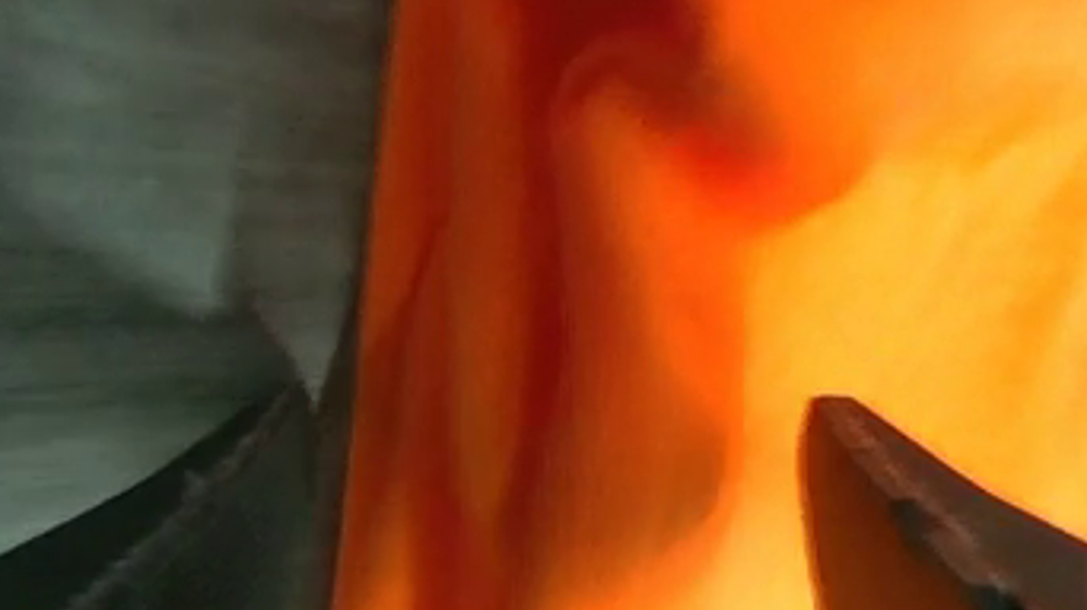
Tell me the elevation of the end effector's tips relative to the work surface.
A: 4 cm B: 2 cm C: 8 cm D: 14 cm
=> B
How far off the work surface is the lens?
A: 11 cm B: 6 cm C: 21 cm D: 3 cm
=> A
